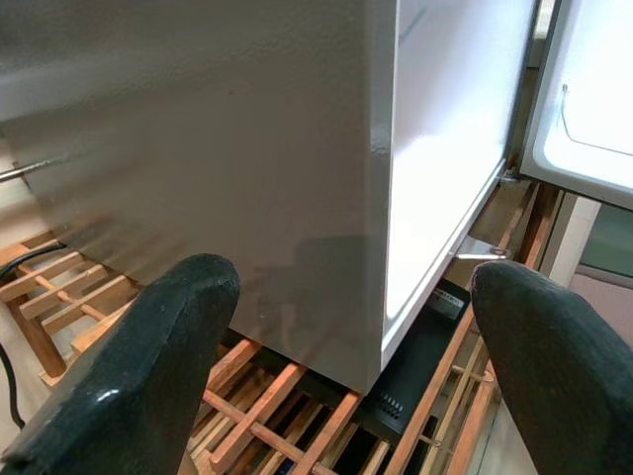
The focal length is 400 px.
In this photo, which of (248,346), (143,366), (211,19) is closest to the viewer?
(143,366)

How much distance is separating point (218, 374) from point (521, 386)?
0.258 metres

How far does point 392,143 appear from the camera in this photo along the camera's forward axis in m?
0.182

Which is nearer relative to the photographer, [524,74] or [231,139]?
[231,139]

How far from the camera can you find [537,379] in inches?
2.91

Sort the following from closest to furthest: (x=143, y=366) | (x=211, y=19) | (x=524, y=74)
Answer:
1. (x=143, y=366)
2. (x=211, y=19)
3. (x=524, y=74)

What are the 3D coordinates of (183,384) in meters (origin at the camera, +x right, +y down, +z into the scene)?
(-0.023, 0.025, 0.070)

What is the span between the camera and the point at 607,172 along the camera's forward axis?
40.8cm

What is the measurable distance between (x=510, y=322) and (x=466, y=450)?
201 millimetres

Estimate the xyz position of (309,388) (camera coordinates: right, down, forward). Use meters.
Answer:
(-0.008, 0.117, 0.318)

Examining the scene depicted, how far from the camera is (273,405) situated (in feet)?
0.944

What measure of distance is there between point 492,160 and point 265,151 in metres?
0.344

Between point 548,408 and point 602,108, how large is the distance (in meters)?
0.449

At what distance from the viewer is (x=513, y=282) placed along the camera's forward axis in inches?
3.40

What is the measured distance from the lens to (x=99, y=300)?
0.378 meters

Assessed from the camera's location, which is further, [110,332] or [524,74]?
[524,74]

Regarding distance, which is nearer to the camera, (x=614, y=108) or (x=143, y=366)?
(x=143, y=366)

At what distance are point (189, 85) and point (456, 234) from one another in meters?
0.300

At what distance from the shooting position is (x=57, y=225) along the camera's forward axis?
43.3 centimetres

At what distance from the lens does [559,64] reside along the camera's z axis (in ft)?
1.369

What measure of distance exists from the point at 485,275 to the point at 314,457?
0.197m

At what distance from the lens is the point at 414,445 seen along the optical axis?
0.841ft

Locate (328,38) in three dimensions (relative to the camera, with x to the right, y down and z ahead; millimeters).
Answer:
(4, -82, 164)
